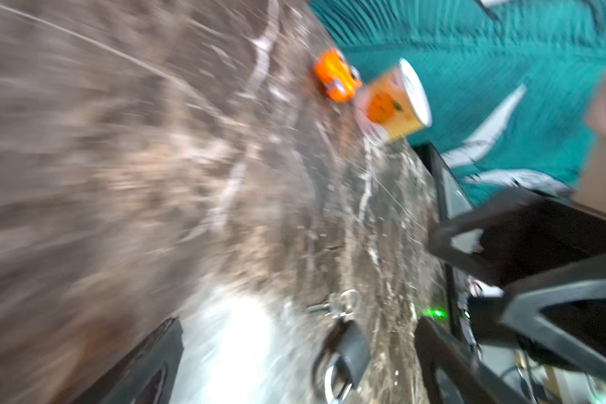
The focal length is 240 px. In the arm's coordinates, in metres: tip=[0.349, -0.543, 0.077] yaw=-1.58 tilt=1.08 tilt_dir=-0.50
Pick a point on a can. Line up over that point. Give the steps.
Can: pixel (393, 112)
Spot straight below the gripper: (228, 326)
Gap right in the picture: about 0.150 m
Gap up in the picture: about 0.193 m
Picture right, in the arm's axes = (cos(yaw), sin(yaw)) = (cos(-1.58), sin(-1.58)) = (-0.009, -1.000)
Picture up, in the arm's axes = (-sin(yaw), cos(yaw)) = (1.000, -0.009)
Move = gap right * picture right + gap up * picture up = 0.150 * (-0.009, -1.000) + 0.193 * (1.000, -0.009) = (0.192, -0.152) m
Goal = tip + move = (0.349, -0.543) + (0.192, -0.152) = (0.541, -0.695) m
Length of the move = sqrt(0.192^2 + (-0.152)^2) = 0.245 m
Lined up before moving (within 0.02 m)? 0.245 >= 0.02, so no
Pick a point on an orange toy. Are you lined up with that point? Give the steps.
Orange toy: pixel (340, 77)
Spot straight below the gripper: (228, 326)
Gap right in the picture: about 0.081 m
Gap up in the picture: about 0.206 m
Picture right, in the arm's axes = (cos(yaw), sin(yaw)) = (cos(-1.58), sin(-1.58)) = (-0.009, -1.000)
Picture up, in the arm's axes = (-sin(yaw), cos(yaw)) = (1.000, -0.009)
Move = gap right * picture right + gap up * picture up = 0.081 * (-0.009, -1.000) + 0.206 * (1.000, -0.009) = (0.205, -0.083) m
Goal = tip + move = (0.349, -0.543) + (0.205, -0.083) = (0.554, -0.626) m
Length of the move = sqrt(0.205^2 + (-0.083)^2) = 0.221 m
Lined up (within 0.02 m)? 0.221 >= 0.02, so no
